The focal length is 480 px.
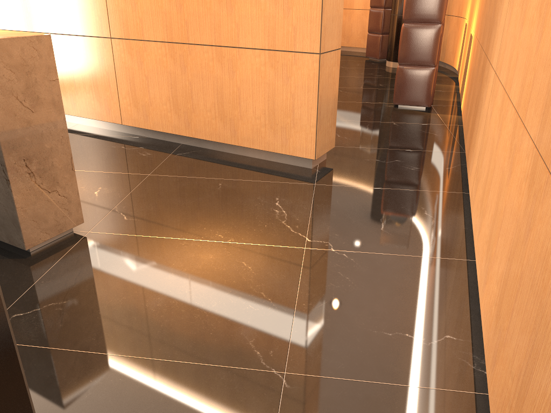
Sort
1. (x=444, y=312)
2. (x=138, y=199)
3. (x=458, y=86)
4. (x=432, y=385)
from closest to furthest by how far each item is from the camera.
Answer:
(x=432, y=385) < (x=444, y=312) < (x=138, y=199) < (x=458, y=86)

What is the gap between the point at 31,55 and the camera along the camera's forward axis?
241cm

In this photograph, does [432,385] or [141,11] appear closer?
[432,385]

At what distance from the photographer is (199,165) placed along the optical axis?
4037 millimetres

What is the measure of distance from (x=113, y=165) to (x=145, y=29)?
127cm

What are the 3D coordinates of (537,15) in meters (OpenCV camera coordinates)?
(0.97, -0.71, 1.77)

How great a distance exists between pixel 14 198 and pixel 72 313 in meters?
0.75

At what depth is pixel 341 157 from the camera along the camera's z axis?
14.0 feet

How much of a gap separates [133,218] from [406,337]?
6.22ft

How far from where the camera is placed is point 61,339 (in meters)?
2.04

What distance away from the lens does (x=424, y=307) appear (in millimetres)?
2272

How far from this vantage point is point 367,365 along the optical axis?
1.92 metres

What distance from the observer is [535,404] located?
1.10 m

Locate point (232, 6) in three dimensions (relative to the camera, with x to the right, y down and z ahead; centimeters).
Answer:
(-34, -157, 375)

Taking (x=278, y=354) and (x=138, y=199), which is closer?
(x=278, y=354)

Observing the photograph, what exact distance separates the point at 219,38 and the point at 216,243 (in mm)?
1939

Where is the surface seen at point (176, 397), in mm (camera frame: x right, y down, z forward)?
(-366, 706, 1761)

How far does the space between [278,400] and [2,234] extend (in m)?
1.89

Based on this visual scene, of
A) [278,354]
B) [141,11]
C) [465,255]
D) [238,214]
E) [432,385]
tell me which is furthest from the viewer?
[141,11]

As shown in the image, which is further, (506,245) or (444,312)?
(444,312)

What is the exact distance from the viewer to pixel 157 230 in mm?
2965

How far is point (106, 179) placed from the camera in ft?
12.3

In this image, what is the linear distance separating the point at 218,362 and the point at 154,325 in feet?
1.28
